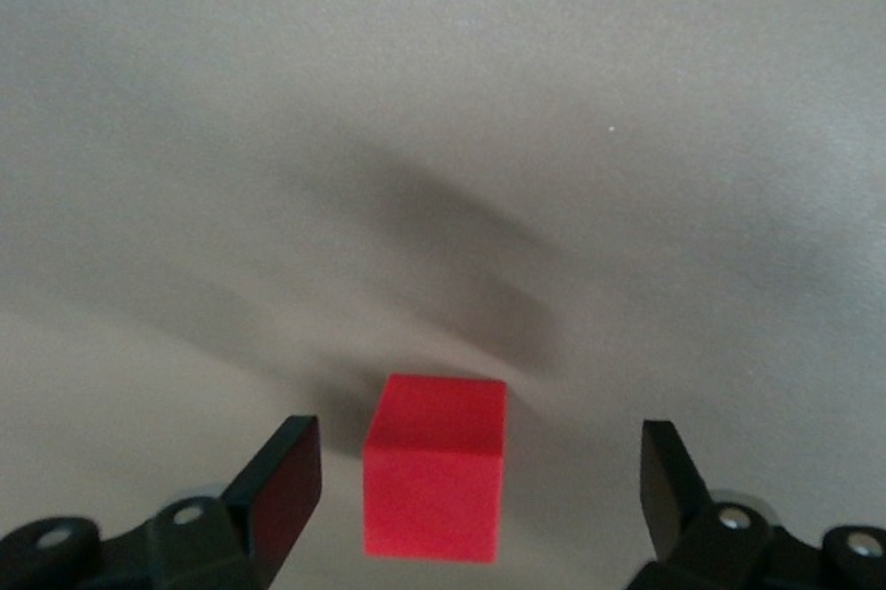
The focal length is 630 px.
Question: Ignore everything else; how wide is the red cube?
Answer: approx. 3.4 centimetres

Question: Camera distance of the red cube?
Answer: approx. 15.0 centimetres

